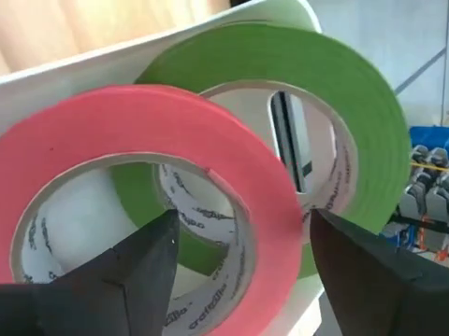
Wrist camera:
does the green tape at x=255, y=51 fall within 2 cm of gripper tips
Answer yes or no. No
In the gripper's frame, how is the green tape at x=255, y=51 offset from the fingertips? Right by 0.2 cm, then up by 5.7 cm, then forward by 1.6 cm
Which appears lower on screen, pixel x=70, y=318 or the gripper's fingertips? Pixel x=70, y=318
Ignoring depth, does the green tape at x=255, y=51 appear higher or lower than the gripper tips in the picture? Higher
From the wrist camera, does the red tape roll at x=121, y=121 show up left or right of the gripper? Left
